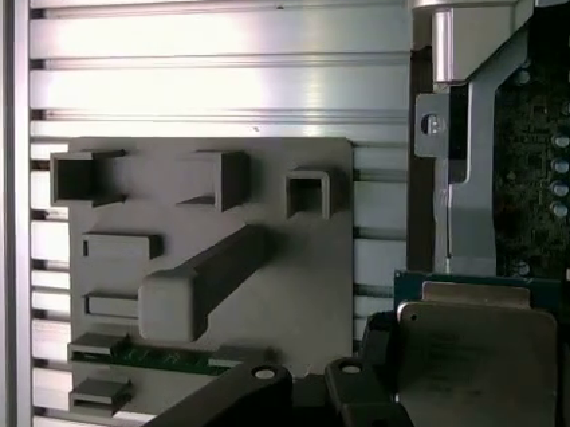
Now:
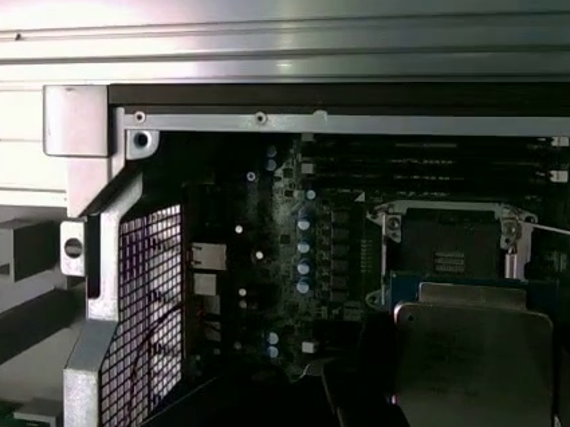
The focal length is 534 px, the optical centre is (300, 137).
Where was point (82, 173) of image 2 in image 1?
[469, 28]
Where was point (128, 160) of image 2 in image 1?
[536, 8]
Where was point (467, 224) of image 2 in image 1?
out of view
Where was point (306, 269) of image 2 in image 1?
[565, 190]
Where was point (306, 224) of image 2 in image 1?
[566, 141]
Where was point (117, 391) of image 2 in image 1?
hidden
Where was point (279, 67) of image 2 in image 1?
out of view
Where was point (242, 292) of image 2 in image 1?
hidden
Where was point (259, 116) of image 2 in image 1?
out of view
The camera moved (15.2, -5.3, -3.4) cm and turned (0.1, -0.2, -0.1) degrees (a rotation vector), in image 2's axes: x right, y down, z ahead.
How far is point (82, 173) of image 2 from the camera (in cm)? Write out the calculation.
Match in image 1: (469, 28)
Lens distortion: small
Corrected for the turn = (469, 28) rotated by (-0.1, 0.2, 0.1) degrees = (471, 29)
Disparity in x = 471 - 82 = 389 px
Pixels from centre = 471 - 300 = 171 px
Depth = (focal length × move right - pixels from centre × move ahead) / disparity = (534 × 15.2 - 171 × (-3.4)) / 389 = (8116.8 - (-581.4)) / 389 = 8698.2 / 389 = 22.4 cm
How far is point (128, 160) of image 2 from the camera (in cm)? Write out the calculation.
Match in image 1: (536, 8)
Lens distortion: small
Corrected for the turn = (536, 8) rotated by (-0.1, 0.2, 0.1) degrees = (538, 9)
Disparity in x = 538 - 128 = 410 px
Pixels from centre = 538 - 300 = 238 px
Depth = (focal length × move right - pixels from centre × move ahead) / disparity = (534 × 15.2 - 238 × (-3.4)) / 410 = (8116.8 - (-809.2)) / 410 = 8926 / 410 = 21.8 cm
